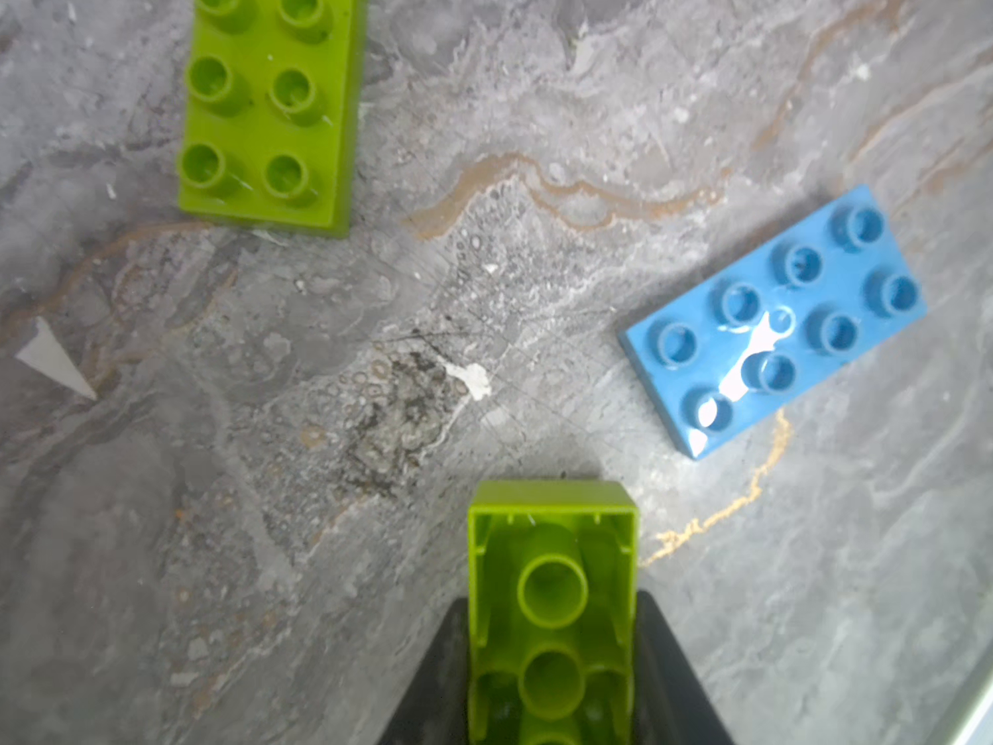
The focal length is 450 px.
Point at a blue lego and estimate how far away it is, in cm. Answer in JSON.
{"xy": [758, 335], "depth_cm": 9.9}
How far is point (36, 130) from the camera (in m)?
0.098
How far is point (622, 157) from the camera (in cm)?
10.7
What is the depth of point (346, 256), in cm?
10.3
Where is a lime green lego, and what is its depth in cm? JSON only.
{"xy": [550, 531], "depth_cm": 8.6}
